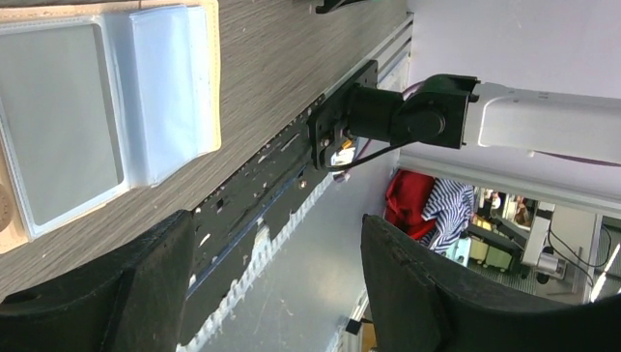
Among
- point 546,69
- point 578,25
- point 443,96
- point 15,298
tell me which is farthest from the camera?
point 546,69

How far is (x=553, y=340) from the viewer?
0.163ft

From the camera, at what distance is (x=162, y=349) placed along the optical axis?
0.106m

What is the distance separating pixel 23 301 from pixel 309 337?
60.8cm

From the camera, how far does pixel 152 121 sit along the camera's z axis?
22.7 cm

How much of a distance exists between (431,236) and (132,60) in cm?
78.1

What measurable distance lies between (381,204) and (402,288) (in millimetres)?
751

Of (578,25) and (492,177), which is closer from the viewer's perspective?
(578,25)

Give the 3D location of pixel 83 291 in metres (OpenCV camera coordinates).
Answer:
(-0.040, 0.021, 0.072)

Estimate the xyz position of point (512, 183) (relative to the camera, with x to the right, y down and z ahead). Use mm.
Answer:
(376, 13, 805)

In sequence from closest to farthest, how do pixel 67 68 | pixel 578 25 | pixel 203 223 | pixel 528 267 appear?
pixel 67 68 → pixel 203 223 → pixel 578 25 → pixel 528 267

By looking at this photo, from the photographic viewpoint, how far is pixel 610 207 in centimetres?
74.4

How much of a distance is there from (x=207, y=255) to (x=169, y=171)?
0.110 metres

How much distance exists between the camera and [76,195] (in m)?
0.200

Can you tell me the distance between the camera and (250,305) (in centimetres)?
42.2

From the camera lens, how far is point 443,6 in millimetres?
708

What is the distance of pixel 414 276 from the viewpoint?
88 millimetres

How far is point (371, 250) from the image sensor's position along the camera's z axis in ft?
0.417

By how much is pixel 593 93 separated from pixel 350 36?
440 millimetres

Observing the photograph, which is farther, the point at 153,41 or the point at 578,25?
the point at 578,25

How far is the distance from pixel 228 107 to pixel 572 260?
0.876m

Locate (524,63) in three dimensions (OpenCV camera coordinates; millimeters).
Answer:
(351, -185, 701)

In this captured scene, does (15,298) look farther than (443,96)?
No
